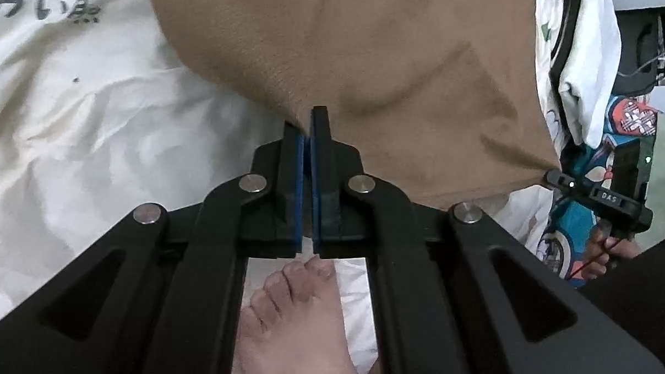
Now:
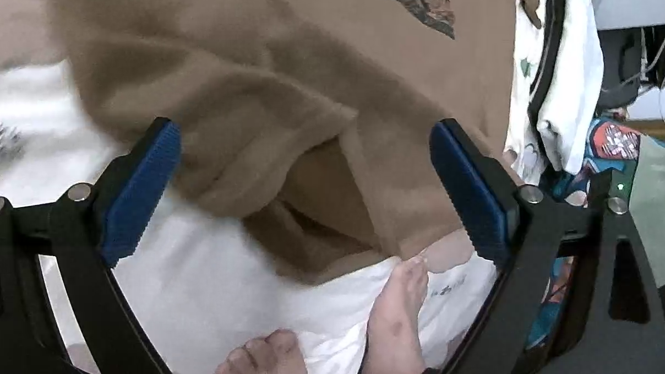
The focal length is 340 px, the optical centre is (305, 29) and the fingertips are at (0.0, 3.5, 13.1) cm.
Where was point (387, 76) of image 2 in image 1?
out of view
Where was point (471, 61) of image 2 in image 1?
[496, 9]
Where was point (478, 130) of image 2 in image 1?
[502, 78]
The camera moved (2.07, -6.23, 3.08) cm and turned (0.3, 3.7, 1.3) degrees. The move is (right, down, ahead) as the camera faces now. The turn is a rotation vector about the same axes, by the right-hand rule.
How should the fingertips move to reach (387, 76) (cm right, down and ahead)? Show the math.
In image 1: out of view, so can't triangulate
Estimated depth: about 23.1 cm
Right of the camera: about 5.7 cm
Down from the camera: about 3.3 cm
From the fingertips = (right, down, depth) - fingertips = (5.7, 3.3, 23.1) - (0.0, 3.5, 13.1) = (5.7, -0.2, 10.0) cm
Between the fingers? no
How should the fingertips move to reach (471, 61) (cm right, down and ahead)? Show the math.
In image 1: (496, 9)
Lens distortion: too large to triangulate
Estimated depth: about 33.1 cm
Right of the camera: about 17.6 cm
Down from the camera: about 3.4 cm
From the fingertips = (right, down, depth) - fingertips = (17.6, 3.4, 33.1) - (0.0, 3.5, 13.1) = (17.6, -0.1, 20.0) cm
Between the fingers? no
